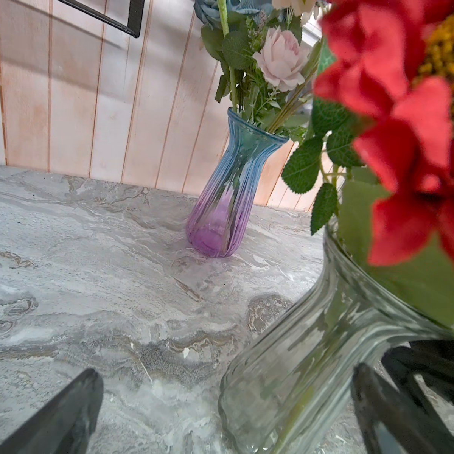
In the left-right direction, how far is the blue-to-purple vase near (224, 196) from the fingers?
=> 0.3 centimetres to the left, approximately.
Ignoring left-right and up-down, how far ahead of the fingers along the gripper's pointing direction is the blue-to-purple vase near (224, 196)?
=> 32.5 centimetres more.
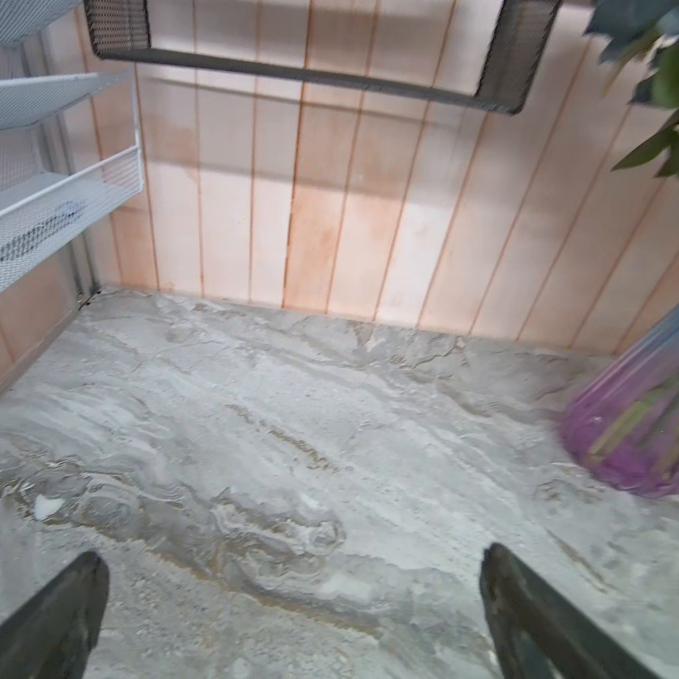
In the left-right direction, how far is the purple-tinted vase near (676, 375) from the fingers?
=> 29.3 centimetres to the right, approximately.
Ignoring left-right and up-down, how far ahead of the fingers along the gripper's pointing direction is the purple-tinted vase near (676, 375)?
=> 18.7 centimetres more.
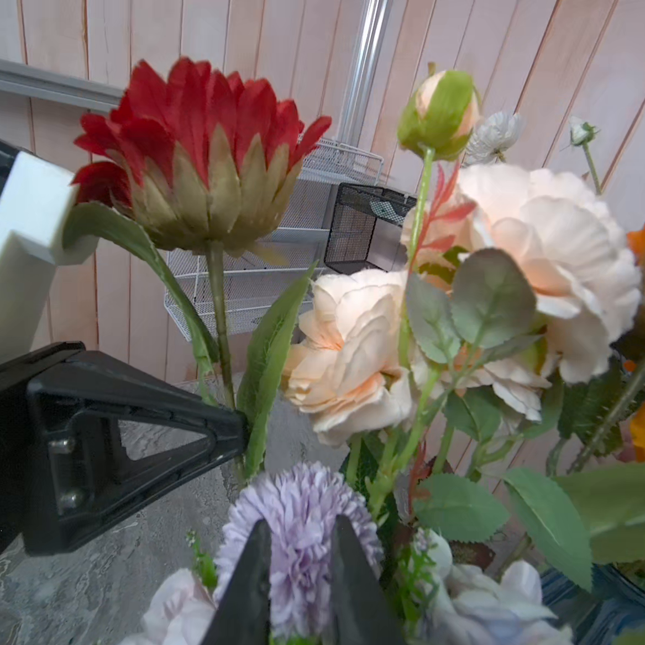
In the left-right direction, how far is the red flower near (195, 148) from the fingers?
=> 4.2 centimetres to the left, approximately.
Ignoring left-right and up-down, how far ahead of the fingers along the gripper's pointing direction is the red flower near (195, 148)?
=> 7.5 centimetres more.
